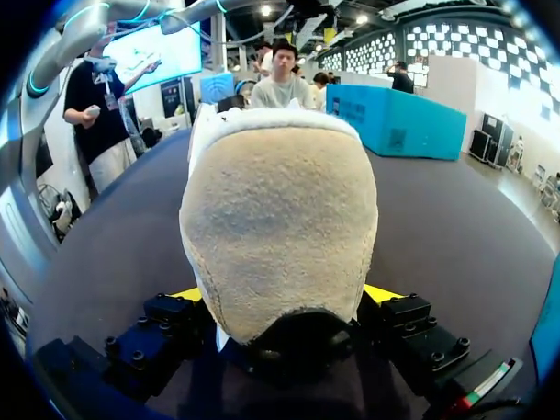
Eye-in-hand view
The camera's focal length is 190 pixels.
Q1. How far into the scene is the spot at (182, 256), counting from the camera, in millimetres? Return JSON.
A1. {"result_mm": 163}

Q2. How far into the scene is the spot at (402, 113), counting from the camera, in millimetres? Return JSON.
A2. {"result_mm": 284}

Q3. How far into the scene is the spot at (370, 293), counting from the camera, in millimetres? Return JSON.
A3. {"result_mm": 92}

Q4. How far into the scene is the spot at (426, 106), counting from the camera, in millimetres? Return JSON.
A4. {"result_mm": 271}

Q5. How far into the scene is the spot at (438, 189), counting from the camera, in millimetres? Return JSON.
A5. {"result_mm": 235}

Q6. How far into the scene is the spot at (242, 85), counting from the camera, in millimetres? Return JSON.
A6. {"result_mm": 2721}

